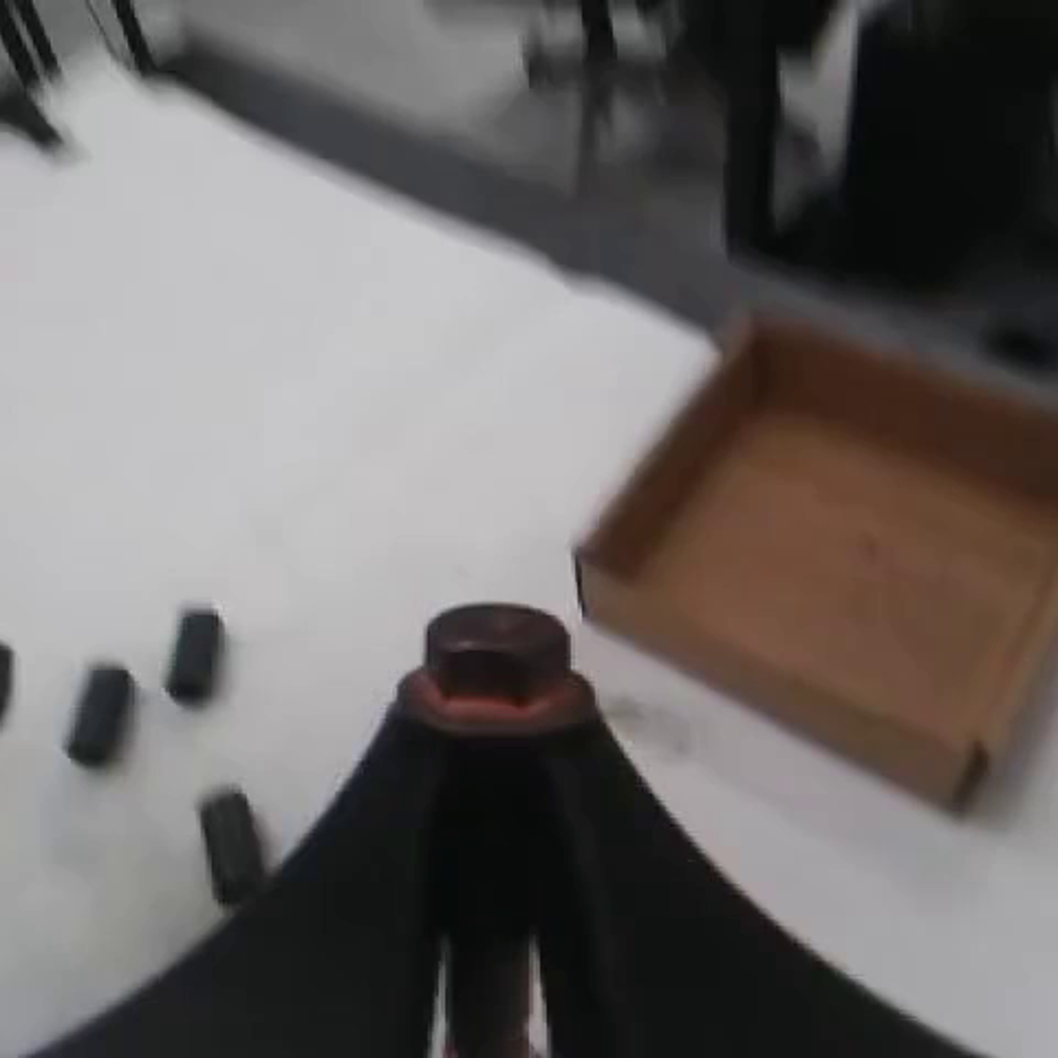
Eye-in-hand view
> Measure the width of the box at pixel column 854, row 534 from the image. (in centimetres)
Roughly 15.5 centimetres
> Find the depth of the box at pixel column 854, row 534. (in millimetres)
Roughly 449 millimetres
